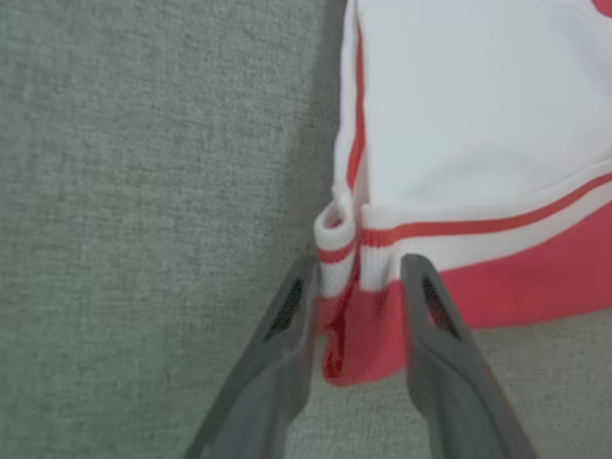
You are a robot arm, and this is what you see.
1. distance camera point 400,78
roughly 12.3 cm
2. What's the range from the camera to point 568,304?
roughly 14.8 cm
3. The garment at 564,276: more than 20 cm from the lens or not?
no
4. dist point 568,304 to point 499,112?
roughly 6.5 cm
5. What's the depth of point 534,21 in this frame?
roughly 15.1 cm
6. How far does the camera sit from point 499,112?
roughly 13.4 cm
7. How far is point 544,221 from me, looking through this camera?
roughly 13.9 cm
8. Range to point 477,31?
roughly 13.8 cm
